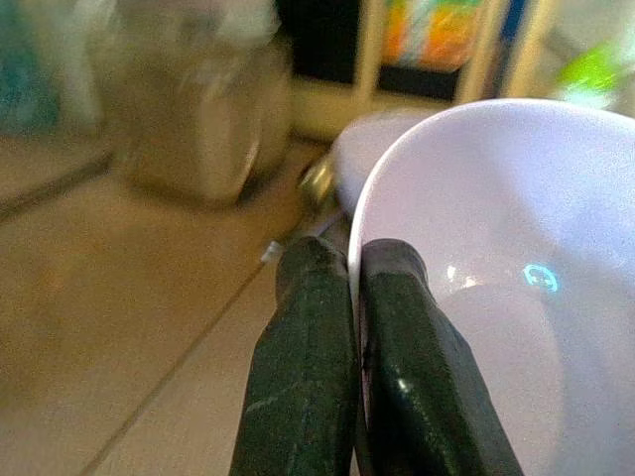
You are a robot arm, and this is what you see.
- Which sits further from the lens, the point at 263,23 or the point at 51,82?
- the point at 51,82
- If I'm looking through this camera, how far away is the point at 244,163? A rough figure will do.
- about 0.29 metres
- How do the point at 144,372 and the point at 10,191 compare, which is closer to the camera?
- the point at 144,372
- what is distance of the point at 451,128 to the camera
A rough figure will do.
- about 0.12 metres
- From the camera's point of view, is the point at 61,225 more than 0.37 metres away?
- no
